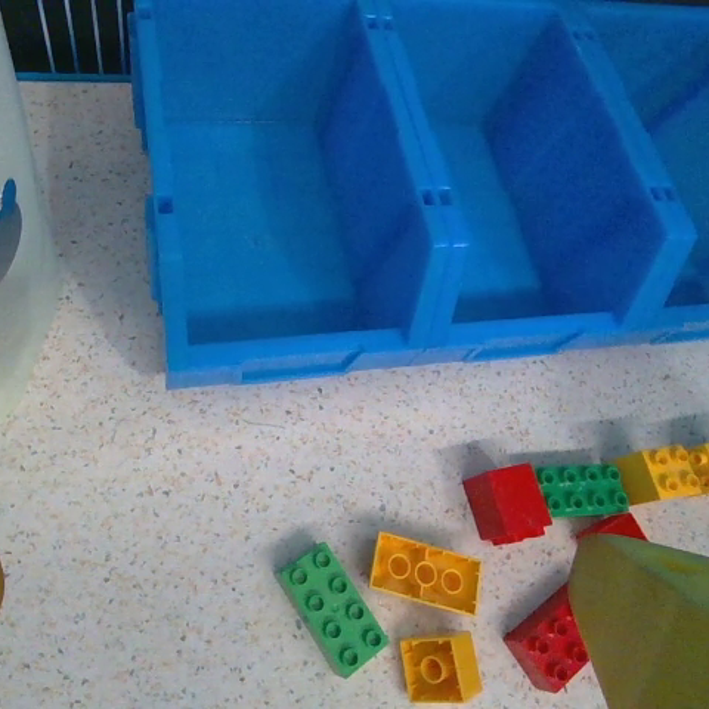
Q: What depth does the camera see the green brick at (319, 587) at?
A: It's roughly 31.4 centimetres from the lens.
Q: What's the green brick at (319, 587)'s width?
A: The green brick at (319, 587): about 3.3 centimetres.
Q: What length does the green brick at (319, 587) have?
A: Best guess, 6.3 centimetres.
